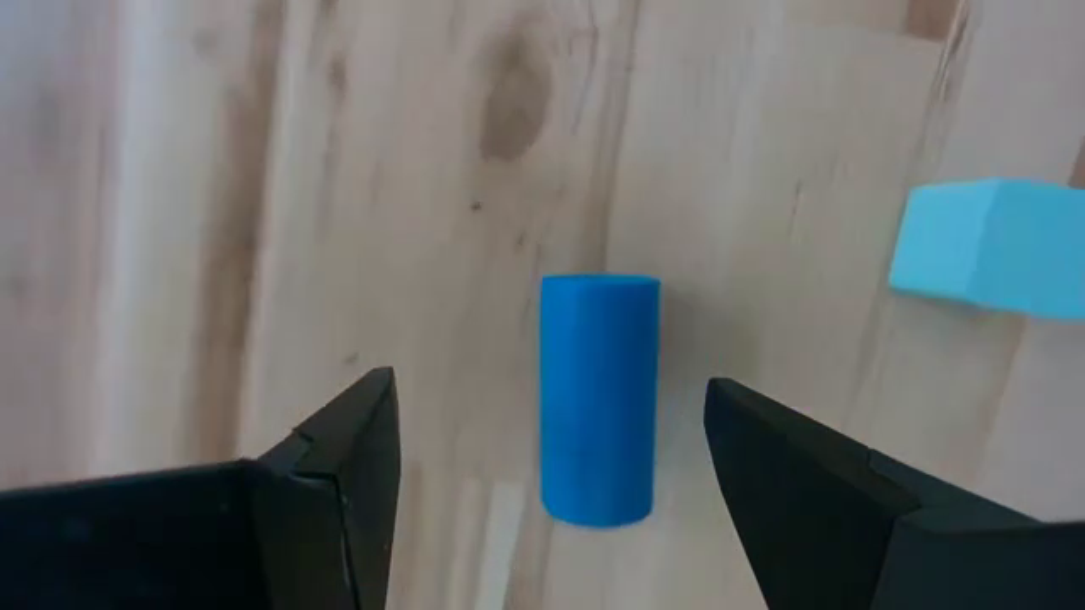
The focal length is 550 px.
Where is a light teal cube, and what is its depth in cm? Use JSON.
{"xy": [994, 246], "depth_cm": 13.2}
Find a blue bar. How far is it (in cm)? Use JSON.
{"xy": [597, 399], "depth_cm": 12.9}
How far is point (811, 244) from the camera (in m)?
0.160
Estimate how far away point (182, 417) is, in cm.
16.8
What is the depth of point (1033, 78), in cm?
15.3
